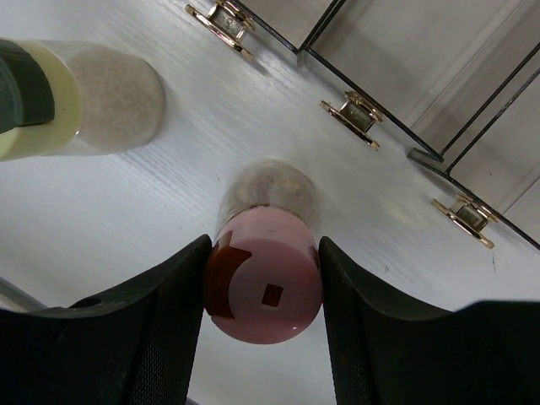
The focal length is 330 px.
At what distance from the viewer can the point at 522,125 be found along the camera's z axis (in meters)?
0.201

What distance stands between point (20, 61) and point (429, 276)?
254mm

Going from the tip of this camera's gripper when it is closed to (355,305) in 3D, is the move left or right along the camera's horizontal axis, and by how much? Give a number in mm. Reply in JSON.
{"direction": "right", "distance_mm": 24}

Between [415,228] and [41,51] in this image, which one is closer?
[41,51]

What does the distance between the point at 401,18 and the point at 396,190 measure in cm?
10.3

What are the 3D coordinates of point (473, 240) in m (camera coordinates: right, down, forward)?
(0.134, 0.027, 0.224)

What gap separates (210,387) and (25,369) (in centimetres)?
26.8

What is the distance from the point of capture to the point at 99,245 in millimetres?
247

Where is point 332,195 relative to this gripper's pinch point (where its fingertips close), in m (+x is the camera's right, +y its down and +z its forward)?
(0.043, -0.022, 0.074)

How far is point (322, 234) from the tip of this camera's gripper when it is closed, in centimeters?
9.0

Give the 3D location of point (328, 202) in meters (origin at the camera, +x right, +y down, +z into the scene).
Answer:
(0.035, 0.002, 0.225)

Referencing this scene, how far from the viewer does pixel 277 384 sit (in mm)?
271

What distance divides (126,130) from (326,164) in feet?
0.401

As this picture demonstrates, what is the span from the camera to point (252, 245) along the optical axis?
115mm

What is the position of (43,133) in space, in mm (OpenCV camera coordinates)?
(-90, -26, 126)

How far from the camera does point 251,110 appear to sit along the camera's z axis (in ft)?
0.693

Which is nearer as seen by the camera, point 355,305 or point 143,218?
point 355,305

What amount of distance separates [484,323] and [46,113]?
0.487ft

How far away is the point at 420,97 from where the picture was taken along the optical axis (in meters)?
0.201

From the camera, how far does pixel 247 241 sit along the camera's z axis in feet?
0.378

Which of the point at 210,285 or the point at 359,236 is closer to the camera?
the point at 210,285

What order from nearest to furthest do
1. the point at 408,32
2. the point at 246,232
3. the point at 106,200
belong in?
the point at 246,232 → the point at 408,32 → the point at 106,200

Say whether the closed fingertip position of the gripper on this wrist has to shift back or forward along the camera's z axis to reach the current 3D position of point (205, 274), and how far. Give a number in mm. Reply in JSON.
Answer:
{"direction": "back", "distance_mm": 27}

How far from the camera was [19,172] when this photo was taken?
0.235 meters

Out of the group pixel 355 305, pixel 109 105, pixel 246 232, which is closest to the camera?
pixel 355 305

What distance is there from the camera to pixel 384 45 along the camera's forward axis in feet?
0.638
